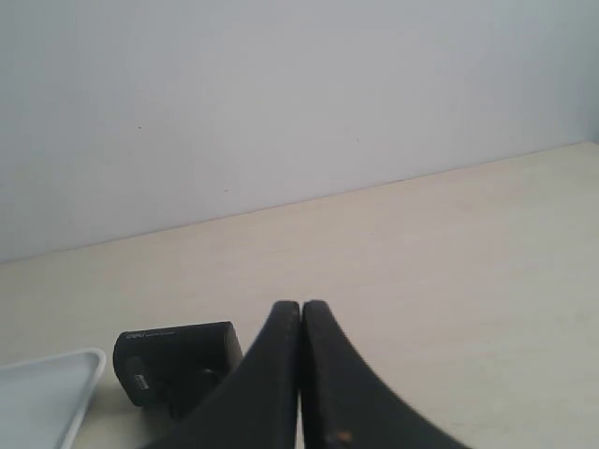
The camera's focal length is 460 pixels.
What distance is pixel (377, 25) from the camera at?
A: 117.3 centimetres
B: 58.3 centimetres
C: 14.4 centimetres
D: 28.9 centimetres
B
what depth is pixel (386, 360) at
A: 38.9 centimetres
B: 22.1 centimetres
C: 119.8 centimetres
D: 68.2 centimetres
A
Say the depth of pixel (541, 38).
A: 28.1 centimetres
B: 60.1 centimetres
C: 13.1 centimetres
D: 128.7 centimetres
B
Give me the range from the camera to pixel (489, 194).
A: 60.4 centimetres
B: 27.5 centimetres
A
